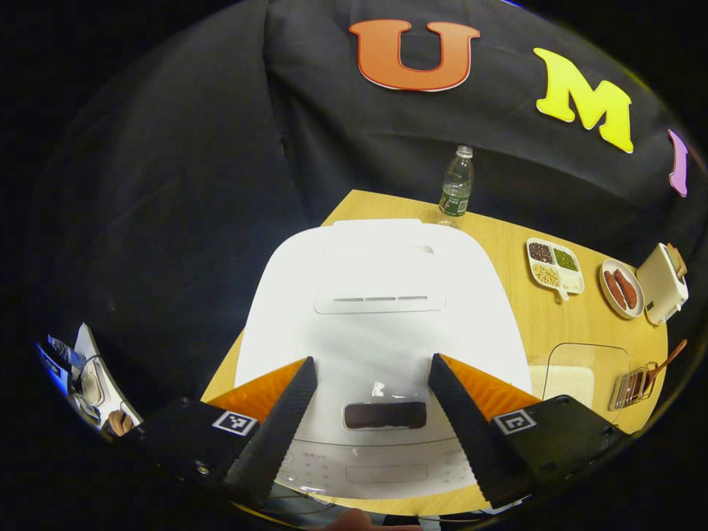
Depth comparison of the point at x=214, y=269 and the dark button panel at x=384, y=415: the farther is the point at x=214, y=269.
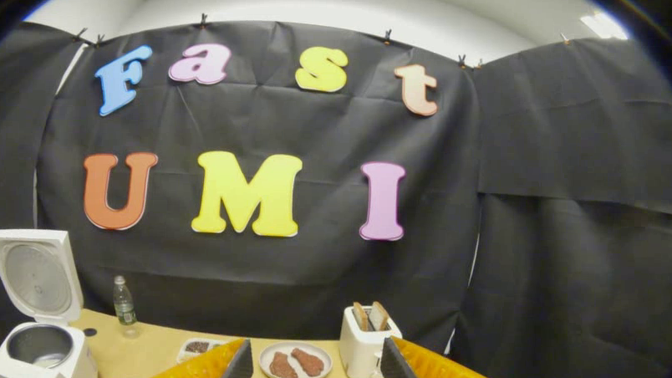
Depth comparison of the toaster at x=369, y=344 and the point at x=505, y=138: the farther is the point at x=505, y=138.
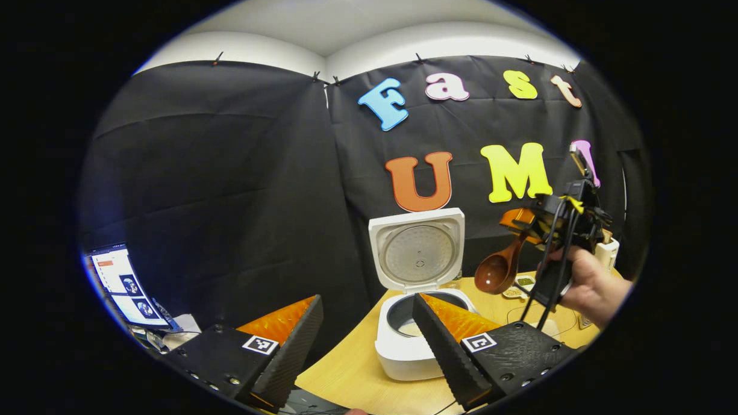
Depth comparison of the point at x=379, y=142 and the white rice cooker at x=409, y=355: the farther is the point at x=379, y=142.
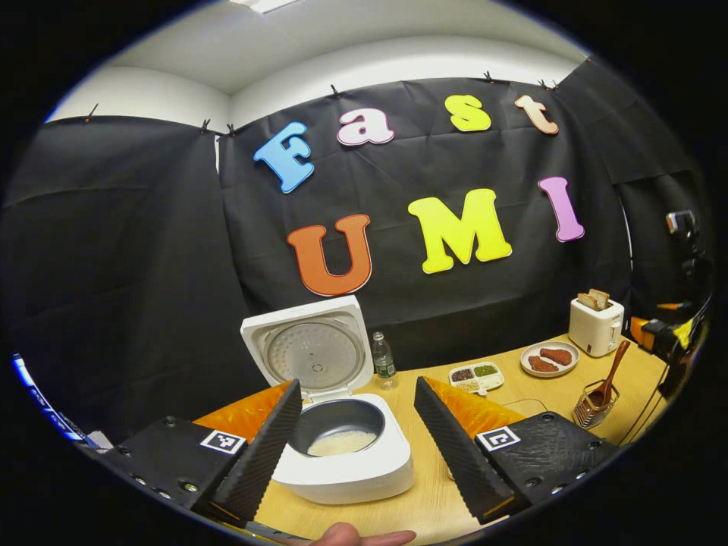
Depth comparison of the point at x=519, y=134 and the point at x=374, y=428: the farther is the point at x=519, y=134.
